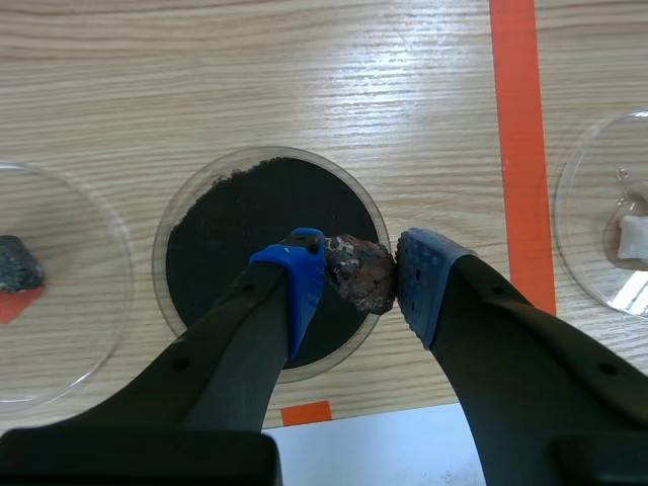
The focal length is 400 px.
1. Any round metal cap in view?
No
2. hey which is further back, the surface at (614, 15) or the grey stone @ (19, 265)
The more distant is the surface at (614, 15).
